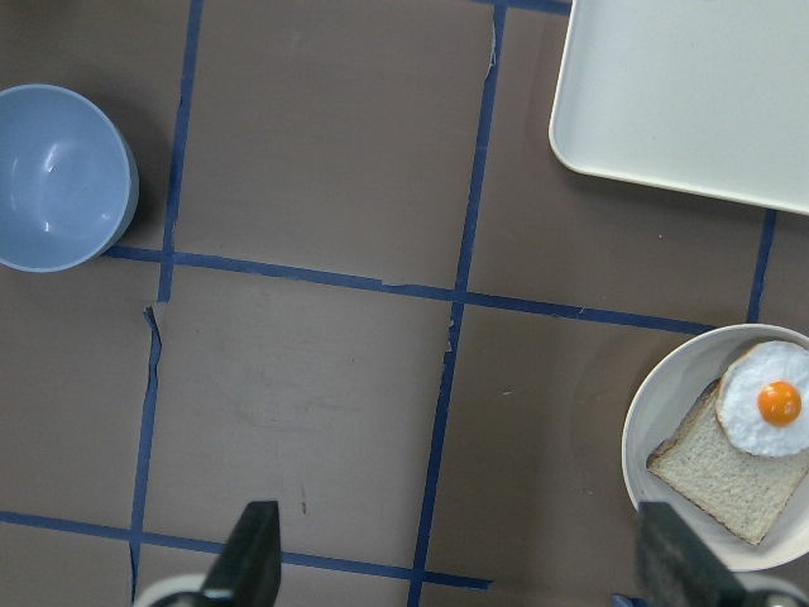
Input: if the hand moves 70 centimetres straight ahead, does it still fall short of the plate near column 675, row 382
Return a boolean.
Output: false
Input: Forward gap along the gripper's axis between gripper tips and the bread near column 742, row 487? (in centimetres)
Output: 30.1 centimetres ahead.
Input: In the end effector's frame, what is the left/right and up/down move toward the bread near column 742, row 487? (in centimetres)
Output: It's 25.5 centimetres to the right and 12.3 centimetres down in the gripper's frame.
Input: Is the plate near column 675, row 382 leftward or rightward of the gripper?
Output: Going by the photo, right.
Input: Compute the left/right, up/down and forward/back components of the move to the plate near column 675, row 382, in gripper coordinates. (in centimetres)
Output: Using the gripper's own axes, the move from the fingertips to the plate near column 675, row 382 is 20.2 centimetres to the right, 4.0 centimetres down and 31.4 centimetres forward.
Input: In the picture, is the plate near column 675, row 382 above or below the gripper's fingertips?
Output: In the picture, the plate near column 675, row 382 is above the gripper's fingertips.
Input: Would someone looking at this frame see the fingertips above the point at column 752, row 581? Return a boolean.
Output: True.
